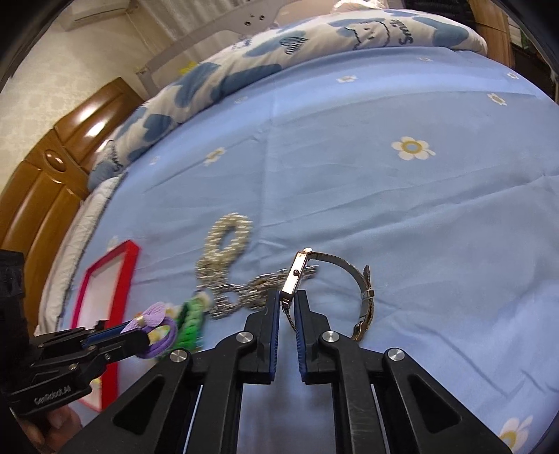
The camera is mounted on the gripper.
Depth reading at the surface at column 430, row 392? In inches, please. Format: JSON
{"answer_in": 1.8}
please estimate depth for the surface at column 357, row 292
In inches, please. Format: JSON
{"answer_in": 5.8}
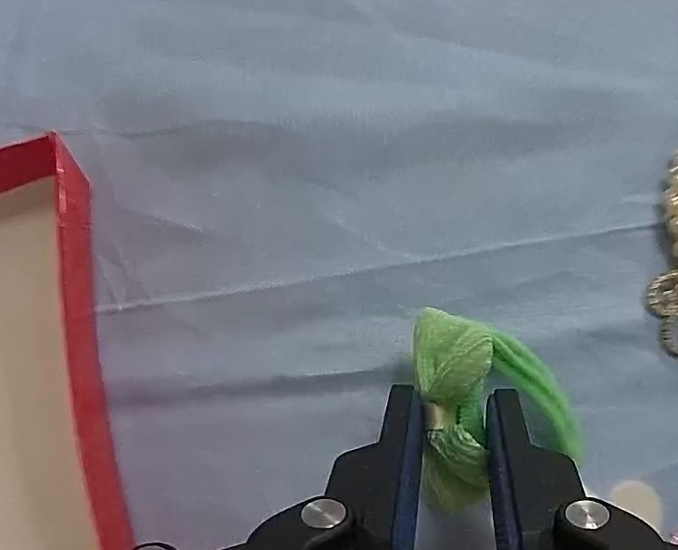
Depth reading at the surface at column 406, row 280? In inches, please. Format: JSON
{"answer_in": 6.1}
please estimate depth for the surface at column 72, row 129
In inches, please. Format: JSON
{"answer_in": 7.3}
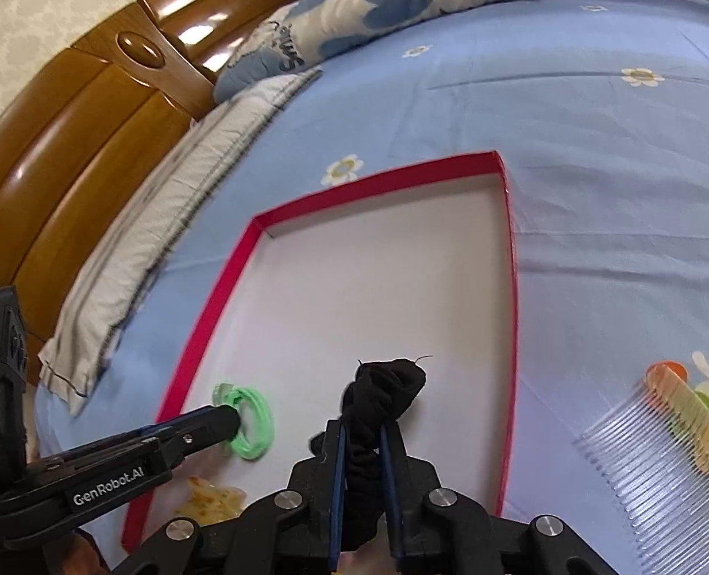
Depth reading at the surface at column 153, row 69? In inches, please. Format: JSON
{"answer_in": 29.5}
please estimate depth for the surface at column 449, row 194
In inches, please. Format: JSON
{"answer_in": 9.1}
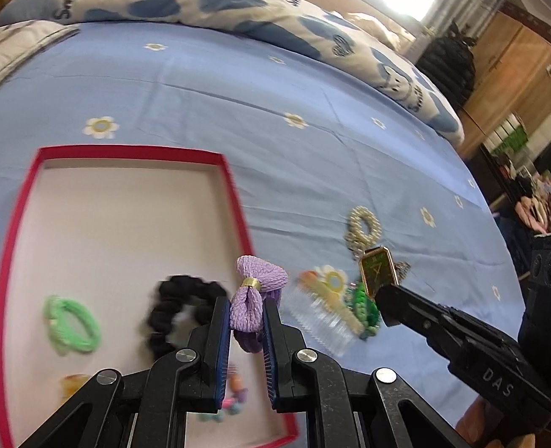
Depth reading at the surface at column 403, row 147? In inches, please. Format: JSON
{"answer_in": 25.3}
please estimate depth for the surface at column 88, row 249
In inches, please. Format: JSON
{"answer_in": 7.0}
